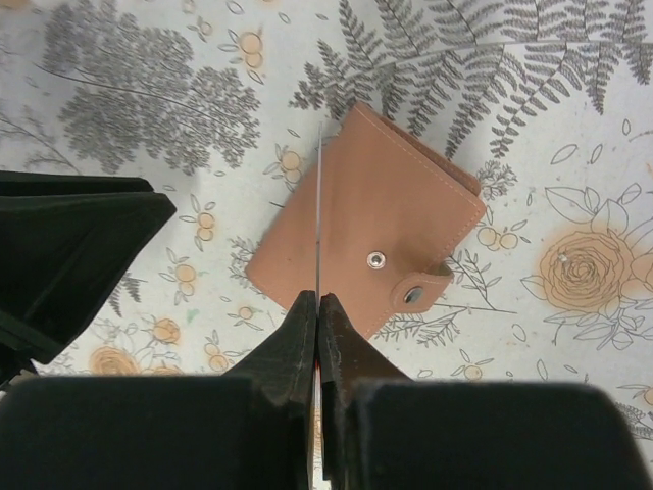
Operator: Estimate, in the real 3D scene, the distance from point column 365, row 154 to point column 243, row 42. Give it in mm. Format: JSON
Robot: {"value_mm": 84}
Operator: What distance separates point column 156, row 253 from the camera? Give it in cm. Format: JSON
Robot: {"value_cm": 26.2}
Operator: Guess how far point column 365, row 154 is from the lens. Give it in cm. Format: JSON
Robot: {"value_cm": 20.1}
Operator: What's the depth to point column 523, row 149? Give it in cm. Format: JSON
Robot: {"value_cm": 20.3}
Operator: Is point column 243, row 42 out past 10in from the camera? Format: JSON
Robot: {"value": false}
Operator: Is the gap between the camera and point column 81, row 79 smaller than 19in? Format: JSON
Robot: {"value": true}
